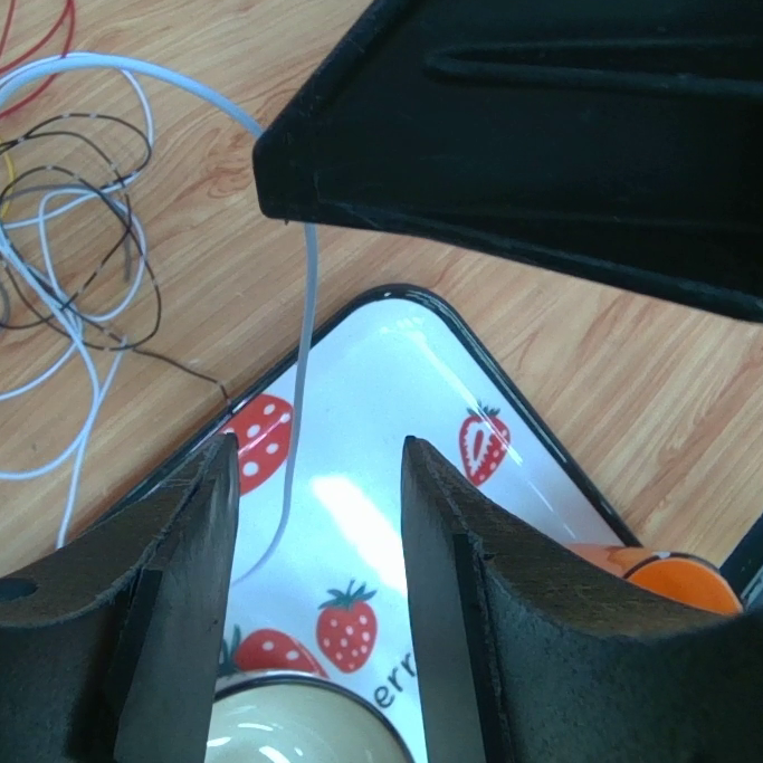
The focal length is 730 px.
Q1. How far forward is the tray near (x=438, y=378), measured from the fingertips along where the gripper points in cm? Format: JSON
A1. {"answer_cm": 16.8}

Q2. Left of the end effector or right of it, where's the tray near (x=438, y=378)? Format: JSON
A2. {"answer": "right"}

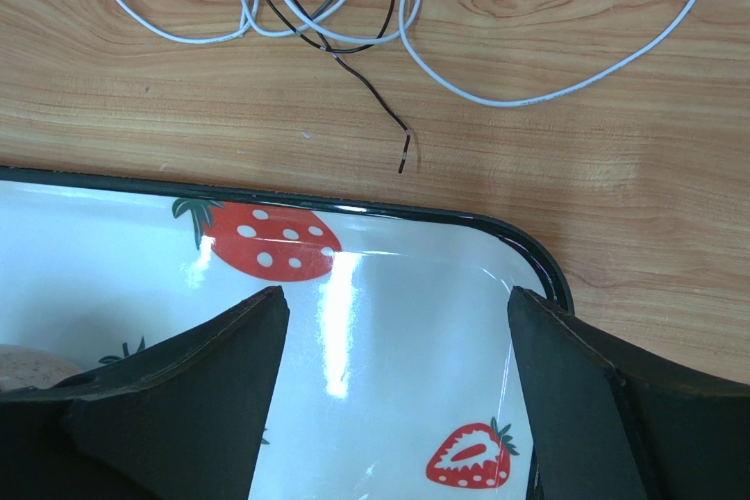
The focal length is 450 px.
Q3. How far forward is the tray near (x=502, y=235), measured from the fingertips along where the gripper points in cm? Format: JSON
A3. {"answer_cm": 3.2}

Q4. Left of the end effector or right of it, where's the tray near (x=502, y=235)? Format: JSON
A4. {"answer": "right"}

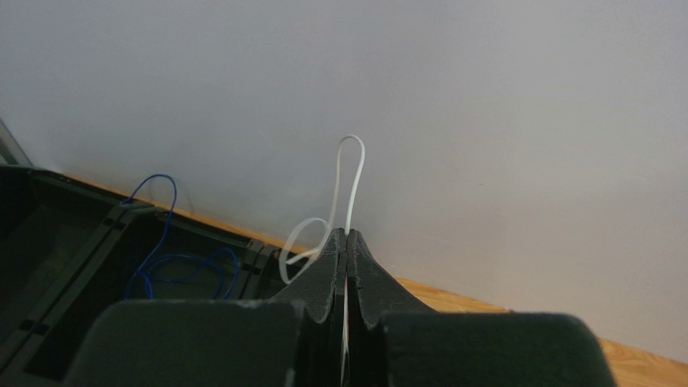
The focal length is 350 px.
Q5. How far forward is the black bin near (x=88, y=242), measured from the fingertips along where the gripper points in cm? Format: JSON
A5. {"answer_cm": 6.9}

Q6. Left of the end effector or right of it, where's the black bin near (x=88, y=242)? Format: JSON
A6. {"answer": "left"}

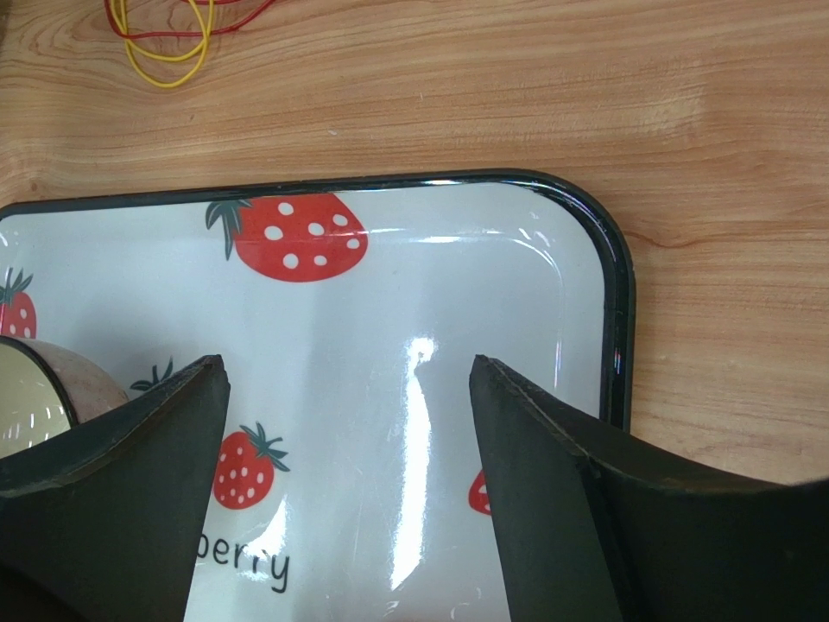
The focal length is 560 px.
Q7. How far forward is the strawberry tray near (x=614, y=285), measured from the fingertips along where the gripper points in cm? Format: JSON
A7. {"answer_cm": 3.6}

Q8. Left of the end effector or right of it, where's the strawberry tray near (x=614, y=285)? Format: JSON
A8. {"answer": "right"}

